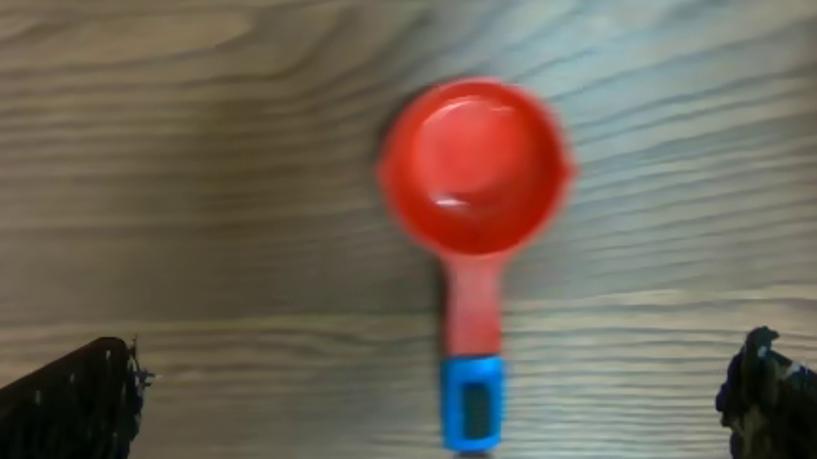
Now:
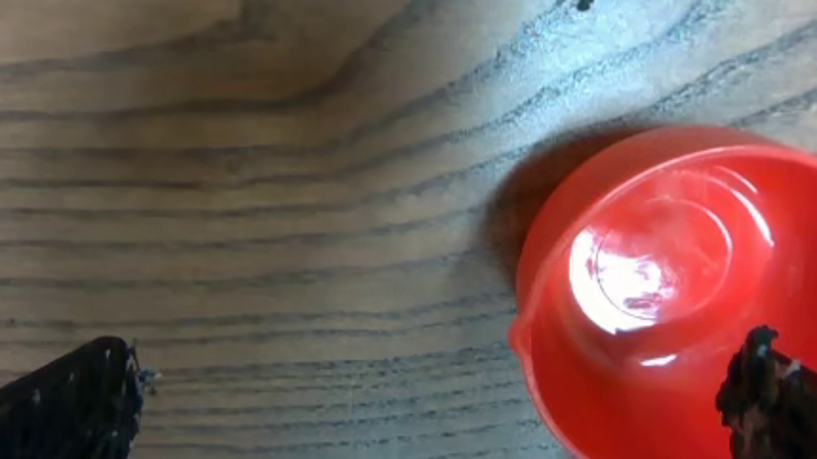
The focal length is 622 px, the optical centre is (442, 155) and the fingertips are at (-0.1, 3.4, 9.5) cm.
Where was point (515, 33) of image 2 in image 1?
[392, 38]
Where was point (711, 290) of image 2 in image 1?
[490, 168]
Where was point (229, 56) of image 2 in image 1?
[244, 53]
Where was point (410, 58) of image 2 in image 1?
[338, 52]
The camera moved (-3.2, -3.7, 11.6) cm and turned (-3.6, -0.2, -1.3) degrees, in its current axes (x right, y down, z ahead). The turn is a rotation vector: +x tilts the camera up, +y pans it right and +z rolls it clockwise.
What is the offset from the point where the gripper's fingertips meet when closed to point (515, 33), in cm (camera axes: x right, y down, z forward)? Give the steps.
In image 1: (392, 38)
Lens distortion: small
Corrected for the turn = (392, 38) rotated by (3.6, 0.2, 1.3) degrees = (397, -4)
Shift in x = 397 - 515 = -118 px
Pixels from centre = 397 - 442 = -45 px
Depth = (focal length * move right - pixels from centre * move ahead) / shift = (622 * (-3.2) - (-45) * 11.6) / (-118) = (-1990.4 - (-522)) / (-118) = -1468.4 / (-118) = 12.4 cm
Right of the camera = (x - centre x) * depth / focal length = (515 - 442) * 12.4 / 622 = 1.5 cm
Down from the camera = (y - centre y) * depth / focal length = (33 - 155) * 12.4 / 622 = -2.4 cm
Offset = (right, down, depth) - fingertips = (1.5, -2.4, 12.4) - (-0.1, 3.4, 9.5) = (1.6, -5.8, 2.9) cm
Is that point where the fingertips would close? no
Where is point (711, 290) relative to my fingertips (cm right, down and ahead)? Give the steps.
In image 1: (490, 168)
Lens distortion: small
Corrected for the turn = (490, 168) rotated by (3.6, 0.2, 1.3) degrees = (492, 130)
Shift in x = 492 - 711 = -219 px
Pixels from centre = 492 - 442 = 50 px
Depth = (focal length * move right - pixels from centre * move ahead) / shift = (622 * (-3.2) - 50 * 11.6) / (-219) = (-1990.4 - 580) / (-219) = -2570.4 / (-219) = 11.7 cm
Right of the camera = (x - centre x) * depth / focal length = (711 - 442) * 11.7 / 622 = 5.1 cm
Down from the camera = (y - centre y) * depth / focal length = (290 - 155) * 11.7 / 622 = 2.5 cm
Offset = (right, down, depth) - fingertips = (5.1, 2.5, 11.7) - (-0.1, 3.4, 9.5) = (5.2, -0.9, 2.2) cm
Is that point where the fingertips would close? no
